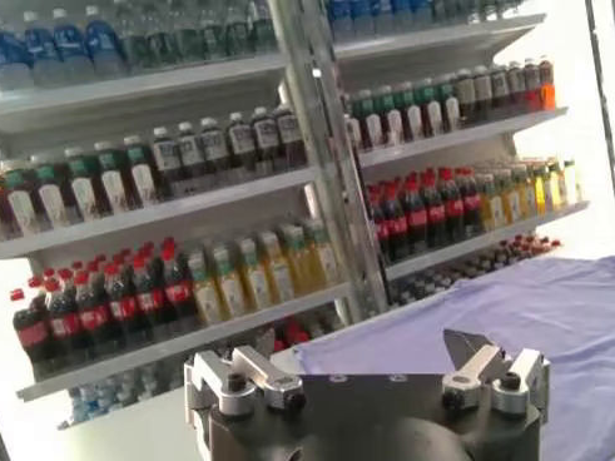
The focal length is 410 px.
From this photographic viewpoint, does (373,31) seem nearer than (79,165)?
No

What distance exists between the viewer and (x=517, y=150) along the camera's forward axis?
1.79m

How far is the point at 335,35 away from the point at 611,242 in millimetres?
968

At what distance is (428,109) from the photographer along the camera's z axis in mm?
1353

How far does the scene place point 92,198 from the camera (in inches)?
44.54

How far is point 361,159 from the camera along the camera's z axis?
4.184ft

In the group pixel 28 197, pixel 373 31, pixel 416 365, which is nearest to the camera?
pixel 416 365

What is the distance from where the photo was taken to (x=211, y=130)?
1.20 m

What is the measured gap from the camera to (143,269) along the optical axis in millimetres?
1144

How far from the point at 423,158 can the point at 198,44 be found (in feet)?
3.19

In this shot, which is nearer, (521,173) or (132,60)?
(132,60)

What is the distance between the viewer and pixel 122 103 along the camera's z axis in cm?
124.0

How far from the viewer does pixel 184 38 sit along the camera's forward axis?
1.19 metres

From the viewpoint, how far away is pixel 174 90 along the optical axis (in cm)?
122.5

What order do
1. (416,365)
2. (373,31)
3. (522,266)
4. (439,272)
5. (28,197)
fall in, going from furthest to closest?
1. (439,272)
2. (373,31)
3. (28,197)
4. (522,266)
5. (416,365)

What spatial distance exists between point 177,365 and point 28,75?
92.0 cm

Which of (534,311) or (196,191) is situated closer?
(534,311)

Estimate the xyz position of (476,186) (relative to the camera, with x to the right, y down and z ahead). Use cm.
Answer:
(57.4, -15.0, 136.3)

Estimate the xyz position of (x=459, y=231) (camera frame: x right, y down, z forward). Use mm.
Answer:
(511, 2, 1356)

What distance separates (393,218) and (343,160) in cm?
29.3

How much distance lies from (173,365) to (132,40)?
0.97 meters

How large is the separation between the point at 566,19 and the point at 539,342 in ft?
6.02

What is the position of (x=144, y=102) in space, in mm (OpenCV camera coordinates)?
(-482, -382, 1268)
